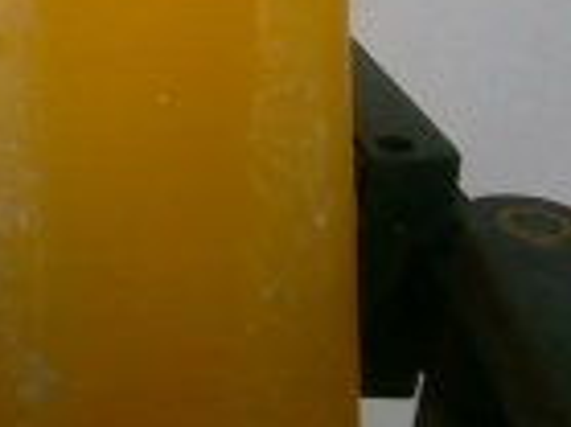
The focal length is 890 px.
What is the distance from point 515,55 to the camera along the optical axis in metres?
0.158

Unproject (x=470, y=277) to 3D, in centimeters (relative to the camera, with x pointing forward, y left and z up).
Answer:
(8.0, -1.5, -0.5)

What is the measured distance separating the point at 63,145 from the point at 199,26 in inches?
0.59

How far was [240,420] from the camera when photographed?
0.243 feet

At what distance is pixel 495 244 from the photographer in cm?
8.0

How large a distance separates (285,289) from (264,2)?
2.4 cm

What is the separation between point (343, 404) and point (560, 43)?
10.3cm

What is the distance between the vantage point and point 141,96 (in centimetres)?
7.2

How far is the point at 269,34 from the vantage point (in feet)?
0.247

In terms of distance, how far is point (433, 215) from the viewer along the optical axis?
8.7 centimetres

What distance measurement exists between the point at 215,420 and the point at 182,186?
0.061 ft

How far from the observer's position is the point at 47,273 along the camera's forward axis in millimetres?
71

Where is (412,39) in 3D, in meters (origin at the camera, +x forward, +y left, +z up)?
(0.153, -0.020, 0.029)

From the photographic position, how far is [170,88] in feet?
0.239

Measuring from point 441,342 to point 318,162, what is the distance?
22 mm

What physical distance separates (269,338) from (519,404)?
18 millimetres

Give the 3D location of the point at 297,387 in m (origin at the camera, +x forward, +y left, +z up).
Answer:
(0.075, -0.001, -0.014)

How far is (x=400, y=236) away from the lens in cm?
8.7
